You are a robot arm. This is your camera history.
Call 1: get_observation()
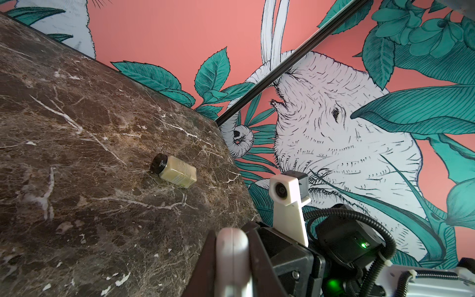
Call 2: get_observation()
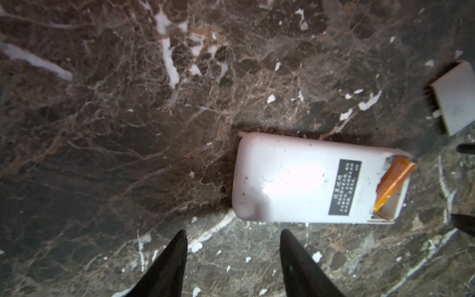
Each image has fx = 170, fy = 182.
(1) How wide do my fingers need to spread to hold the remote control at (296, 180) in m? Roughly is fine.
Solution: 0.05 m.
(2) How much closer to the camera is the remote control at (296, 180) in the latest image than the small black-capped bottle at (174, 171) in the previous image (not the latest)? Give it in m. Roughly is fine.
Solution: 0.27 m.
